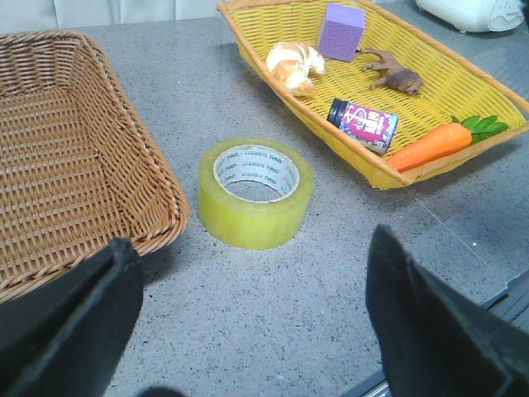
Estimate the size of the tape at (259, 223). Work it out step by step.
Physical size: about 10.0 cm
Edge pixels: (198, 189), (309, 196)
Size in pixels = sqrt((309 - 198)^2 + (196 - 189)^2) = 111 px
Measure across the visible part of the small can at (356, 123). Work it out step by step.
Physical size: about 7.7 cm
Edge pixels: (328, 114), (392, 135)
Size in pixels = sqrt((392 - 328)^2 + (135 - 114)^2) = 67 px
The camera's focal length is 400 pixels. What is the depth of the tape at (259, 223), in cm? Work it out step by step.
Depth = focal length * physical size / size in pixels = 400 * 10.0 / 111 = 36.0 cm
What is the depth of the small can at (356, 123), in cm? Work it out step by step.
Depth = focal length * physical size / size in pixels = 400 * 7.7 / 67 = 46.0 cm
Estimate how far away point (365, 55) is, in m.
0.683
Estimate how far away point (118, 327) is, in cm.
9.5
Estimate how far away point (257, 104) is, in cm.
55.4
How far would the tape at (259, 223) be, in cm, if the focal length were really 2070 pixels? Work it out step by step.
Depth = focal length * physical size / size in pixels = 2070 * 10.0 / 111 = 186.5 cm
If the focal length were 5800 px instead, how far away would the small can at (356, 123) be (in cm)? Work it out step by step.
Depth = focal length * physical size / size in pixels = 5800 * 7.7 / 67 = 666.6 cm
